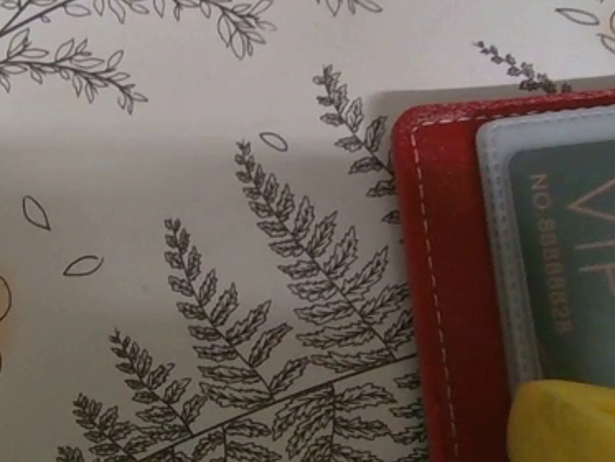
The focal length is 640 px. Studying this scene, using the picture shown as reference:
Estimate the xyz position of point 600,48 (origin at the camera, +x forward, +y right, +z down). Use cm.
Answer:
(11.9, 5.2, -3.3)

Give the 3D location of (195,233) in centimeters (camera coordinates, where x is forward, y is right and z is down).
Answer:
(10.9, -1.9, 0.0)

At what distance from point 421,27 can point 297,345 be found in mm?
60

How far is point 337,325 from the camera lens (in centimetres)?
11.2

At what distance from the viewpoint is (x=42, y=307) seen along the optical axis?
10.6 cm

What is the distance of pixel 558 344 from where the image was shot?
10.6cm

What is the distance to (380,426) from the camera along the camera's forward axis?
0.370 ft

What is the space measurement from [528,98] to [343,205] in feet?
0.119

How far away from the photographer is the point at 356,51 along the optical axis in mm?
113

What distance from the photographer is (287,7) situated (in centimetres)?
11.2

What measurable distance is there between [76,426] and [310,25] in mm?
80

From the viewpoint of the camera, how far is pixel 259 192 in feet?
0.363

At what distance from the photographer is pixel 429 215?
10.7 centimetres

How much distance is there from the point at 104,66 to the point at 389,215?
0.184 ft

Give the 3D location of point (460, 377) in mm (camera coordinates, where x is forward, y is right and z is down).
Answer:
(107, 24, 23)

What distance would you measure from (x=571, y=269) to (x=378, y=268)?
30mm

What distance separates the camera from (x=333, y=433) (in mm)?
112
